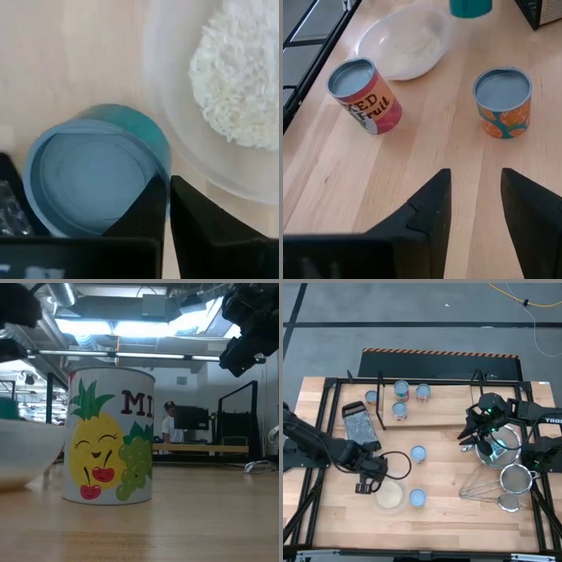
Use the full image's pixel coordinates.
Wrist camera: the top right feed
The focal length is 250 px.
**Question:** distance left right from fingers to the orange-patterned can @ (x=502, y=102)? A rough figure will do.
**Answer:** right by 4 centimeters

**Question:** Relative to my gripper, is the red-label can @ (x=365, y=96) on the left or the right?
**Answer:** left

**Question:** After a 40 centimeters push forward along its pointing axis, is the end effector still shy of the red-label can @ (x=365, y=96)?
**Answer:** no

